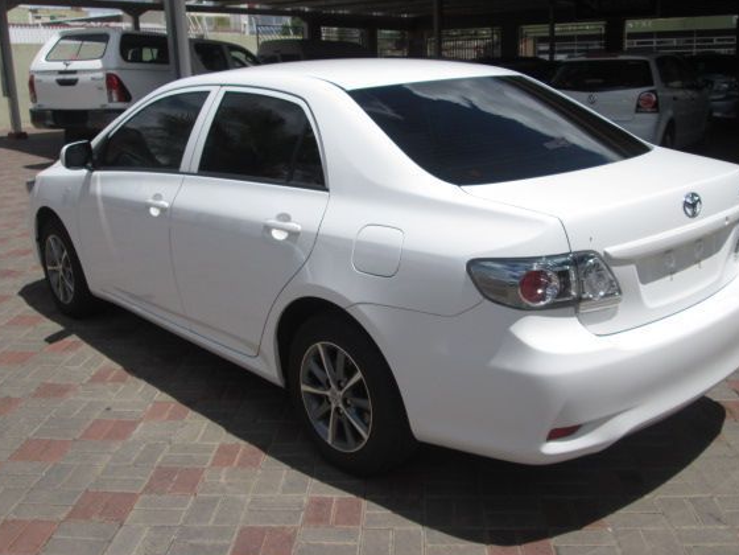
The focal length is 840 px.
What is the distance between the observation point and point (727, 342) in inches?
128

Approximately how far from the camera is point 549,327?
9.05 feet

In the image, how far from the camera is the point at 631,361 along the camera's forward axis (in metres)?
2.83

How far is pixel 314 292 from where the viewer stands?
10.9 feet

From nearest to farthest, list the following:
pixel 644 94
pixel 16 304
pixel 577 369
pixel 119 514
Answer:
pixel 577 369
pixel 119 514
pixel 16 304
pixel 644 94

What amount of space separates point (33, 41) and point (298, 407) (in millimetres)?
21975

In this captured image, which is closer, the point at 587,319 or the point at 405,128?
the point at 587,319

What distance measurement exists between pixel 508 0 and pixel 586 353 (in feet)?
77.2

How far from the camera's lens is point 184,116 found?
4401 millimetres

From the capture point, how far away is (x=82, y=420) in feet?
13.7

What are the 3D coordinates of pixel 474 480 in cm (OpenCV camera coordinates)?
(44, 85, 349)

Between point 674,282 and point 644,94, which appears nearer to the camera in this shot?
point 674,282

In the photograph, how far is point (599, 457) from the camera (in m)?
3.63

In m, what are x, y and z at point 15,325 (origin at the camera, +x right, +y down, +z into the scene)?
(-2.38, 0.32, 5.68)

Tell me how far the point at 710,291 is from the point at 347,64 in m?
2.00

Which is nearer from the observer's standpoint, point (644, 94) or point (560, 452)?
point (560, 452)

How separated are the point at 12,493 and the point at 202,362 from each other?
1536 millimetres

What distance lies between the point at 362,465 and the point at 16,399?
2116mm

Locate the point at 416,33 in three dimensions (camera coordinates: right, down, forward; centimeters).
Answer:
(178, -925, 3206)

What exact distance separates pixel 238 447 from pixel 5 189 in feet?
29.6

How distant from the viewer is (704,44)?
1650 inches

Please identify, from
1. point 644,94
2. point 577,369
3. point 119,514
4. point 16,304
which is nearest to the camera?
point 577,369

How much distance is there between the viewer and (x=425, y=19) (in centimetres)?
3080
